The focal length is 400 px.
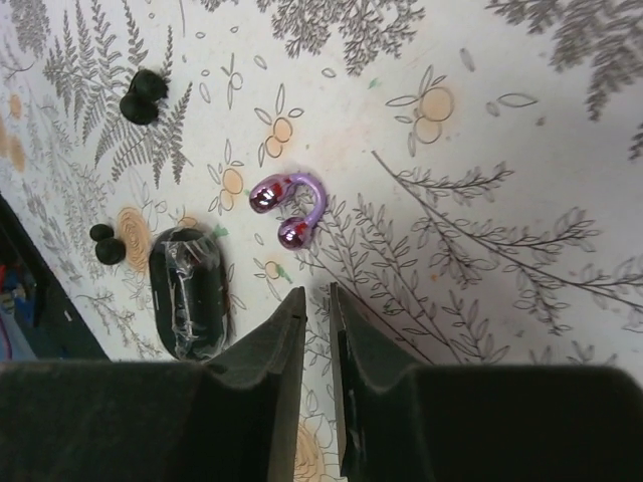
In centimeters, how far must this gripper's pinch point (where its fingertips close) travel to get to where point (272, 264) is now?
3.1

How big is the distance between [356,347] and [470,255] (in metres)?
0.054

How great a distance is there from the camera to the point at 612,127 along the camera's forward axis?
0.094 m

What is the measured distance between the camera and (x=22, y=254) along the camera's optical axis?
0.353 meters

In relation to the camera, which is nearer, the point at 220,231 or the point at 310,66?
the point at 310,66

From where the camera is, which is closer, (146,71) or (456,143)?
(456,143)

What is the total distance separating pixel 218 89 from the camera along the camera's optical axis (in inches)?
6.66

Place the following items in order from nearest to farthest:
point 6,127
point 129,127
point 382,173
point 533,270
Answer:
point 533,270, point 382,173, point 129,127, point 6,127

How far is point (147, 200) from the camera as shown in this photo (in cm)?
21.9

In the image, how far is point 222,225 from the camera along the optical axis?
0.608 feet

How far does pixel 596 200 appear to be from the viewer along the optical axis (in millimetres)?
99

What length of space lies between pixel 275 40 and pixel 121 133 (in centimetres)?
12.3

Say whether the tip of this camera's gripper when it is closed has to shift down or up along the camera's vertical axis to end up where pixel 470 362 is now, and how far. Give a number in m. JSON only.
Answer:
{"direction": "down", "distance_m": 0.019}

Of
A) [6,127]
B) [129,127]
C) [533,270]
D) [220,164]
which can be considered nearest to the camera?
[533,270]

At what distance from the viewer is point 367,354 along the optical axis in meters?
0.083

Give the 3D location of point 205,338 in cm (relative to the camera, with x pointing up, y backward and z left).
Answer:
(-4.3, -18.2, 5.4)

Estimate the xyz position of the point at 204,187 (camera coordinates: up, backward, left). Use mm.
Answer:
(28, -188, 56)

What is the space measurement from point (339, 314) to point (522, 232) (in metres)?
0.057

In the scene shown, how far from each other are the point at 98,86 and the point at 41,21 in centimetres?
7.7

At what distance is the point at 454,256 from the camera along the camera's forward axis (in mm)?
123

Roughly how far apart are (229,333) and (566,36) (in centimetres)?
17.6

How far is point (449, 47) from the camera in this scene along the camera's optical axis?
0.366ft

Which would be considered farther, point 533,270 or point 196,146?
point 196,146

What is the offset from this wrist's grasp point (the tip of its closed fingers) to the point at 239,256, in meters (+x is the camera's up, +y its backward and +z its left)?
(0.014, -0.033, 0.037)

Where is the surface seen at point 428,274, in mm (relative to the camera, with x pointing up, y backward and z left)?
(-10, -129, -35)

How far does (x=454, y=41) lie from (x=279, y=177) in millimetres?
72

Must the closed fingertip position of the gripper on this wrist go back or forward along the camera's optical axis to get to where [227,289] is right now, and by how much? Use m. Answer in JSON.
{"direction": "forward", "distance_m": 0.043}
